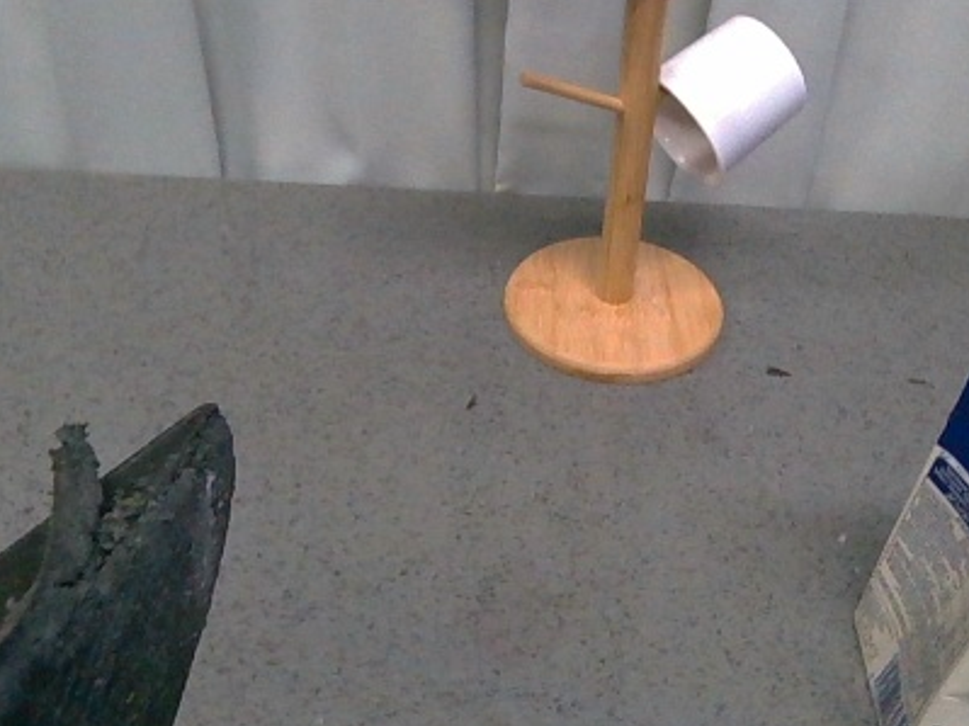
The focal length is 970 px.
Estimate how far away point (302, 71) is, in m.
0.649
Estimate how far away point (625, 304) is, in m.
0.568
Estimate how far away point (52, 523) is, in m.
0.075
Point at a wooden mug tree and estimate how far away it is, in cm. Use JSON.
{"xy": [615, 309], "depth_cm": 56.3}
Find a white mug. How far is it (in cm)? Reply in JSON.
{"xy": [732, 86], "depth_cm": 49.4}
